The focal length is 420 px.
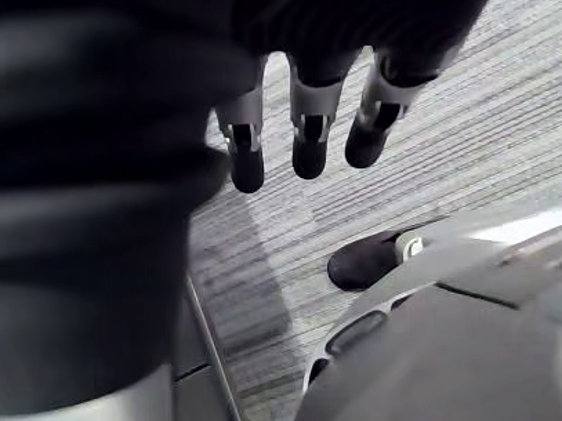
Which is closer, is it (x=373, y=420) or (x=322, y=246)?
(x=373, y=420)

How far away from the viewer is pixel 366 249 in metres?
0.570

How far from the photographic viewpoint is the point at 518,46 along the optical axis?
0.570 m

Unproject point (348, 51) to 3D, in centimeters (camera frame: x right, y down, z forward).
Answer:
(1.4, -3.3, 9.4)

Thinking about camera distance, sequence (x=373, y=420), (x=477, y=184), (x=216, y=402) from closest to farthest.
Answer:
(x=373, y=420)
(x=216, y=402)
(x=477, y=184)

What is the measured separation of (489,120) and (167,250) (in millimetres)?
595

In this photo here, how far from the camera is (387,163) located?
2.002ft

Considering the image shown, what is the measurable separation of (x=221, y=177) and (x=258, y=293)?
1.970 ft

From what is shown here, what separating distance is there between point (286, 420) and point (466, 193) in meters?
0.419

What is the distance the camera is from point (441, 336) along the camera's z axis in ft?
0.348

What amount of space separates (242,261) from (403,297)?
523mm

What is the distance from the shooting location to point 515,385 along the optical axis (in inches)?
3.15

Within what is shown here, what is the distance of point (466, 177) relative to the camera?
0.574 m

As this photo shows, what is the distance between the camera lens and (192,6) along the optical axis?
51 mm

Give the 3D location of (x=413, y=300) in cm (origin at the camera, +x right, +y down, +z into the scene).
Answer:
(4.2, 2.9, 13.4)

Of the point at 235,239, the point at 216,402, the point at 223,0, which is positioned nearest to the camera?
the point at 223,0

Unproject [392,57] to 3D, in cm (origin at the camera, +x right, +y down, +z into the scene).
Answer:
(2.5, -3.4, 10.0)

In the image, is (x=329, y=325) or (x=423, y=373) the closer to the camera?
(x=423, y=373)

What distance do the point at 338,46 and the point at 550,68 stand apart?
58.2 cm

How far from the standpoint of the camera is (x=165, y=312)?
0.064m

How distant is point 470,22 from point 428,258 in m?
0.120

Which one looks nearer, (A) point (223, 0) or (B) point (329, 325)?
(A) point (223, 0)

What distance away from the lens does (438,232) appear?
57.8 centimetres
